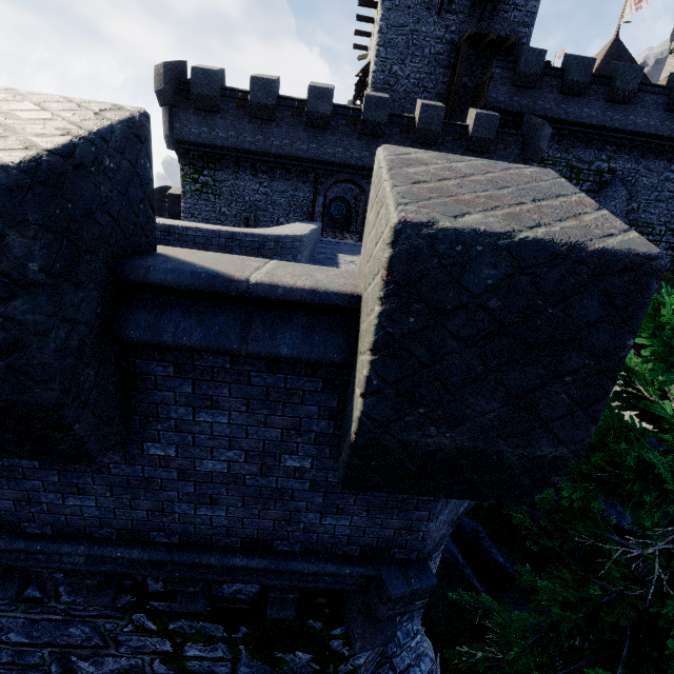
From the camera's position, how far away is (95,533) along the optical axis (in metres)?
3.01

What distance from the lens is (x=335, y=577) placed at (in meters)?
3.34

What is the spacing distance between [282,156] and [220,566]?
800 inches

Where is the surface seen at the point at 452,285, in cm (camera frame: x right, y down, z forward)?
(55, -24, 161)

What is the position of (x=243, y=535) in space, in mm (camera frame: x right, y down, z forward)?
(-847, 1804, 3062)

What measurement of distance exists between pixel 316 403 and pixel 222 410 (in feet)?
2.39

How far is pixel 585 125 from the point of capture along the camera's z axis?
21234 millimetres

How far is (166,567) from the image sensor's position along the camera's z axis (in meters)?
3.23

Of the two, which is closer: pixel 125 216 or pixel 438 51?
pixel 125 216

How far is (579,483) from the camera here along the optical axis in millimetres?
5566

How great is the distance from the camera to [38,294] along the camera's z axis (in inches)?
64.2

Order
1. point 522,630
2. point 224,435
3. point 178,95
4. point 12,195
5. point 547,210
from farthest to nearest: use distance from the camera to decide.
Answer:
point 178,95, point 522,630, point 224,435, point 547,210, point 12,195

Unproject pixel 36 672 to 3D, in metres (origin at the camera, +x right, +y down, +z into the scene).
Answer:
(-3.92, 4.37, 4.39)

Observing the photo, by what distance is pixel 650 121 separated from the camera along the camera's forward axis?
2117 cm

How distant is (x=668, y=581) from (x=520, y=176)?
255 inches

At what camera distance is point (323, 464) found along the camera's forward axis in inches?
111

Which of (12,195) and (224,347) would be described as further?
(224,347)

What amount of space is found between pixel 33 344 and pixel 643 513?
650cm

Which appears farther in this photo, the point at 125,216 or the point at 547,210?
the point at 125,216

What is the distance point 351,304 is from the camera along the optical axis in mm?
2271

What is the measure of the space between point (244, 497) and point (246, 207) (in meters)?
20.3

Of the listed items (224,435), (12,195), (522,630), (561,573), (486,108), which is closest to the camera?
(12,195)

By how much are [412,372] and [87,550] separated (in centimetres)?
329
